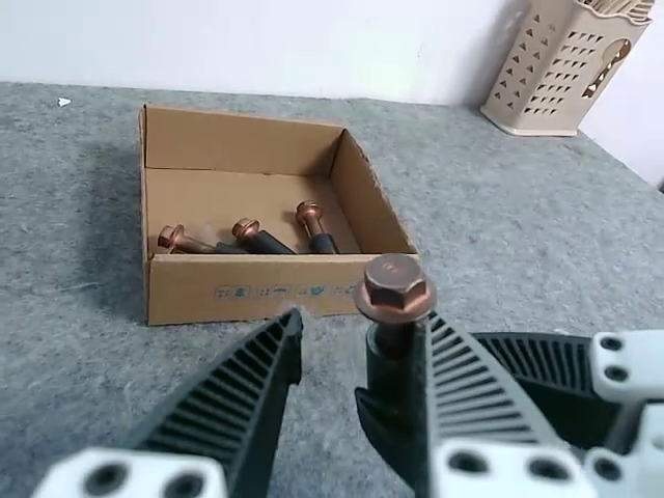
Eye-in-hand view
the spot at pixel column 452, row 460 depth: 79 mm
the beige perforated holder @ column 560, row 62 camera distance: 520 mm
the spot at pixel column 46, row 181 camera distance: 311 mm
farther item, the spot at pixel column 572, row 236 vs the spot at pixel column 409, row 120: the spot at pixel column 409, row 120
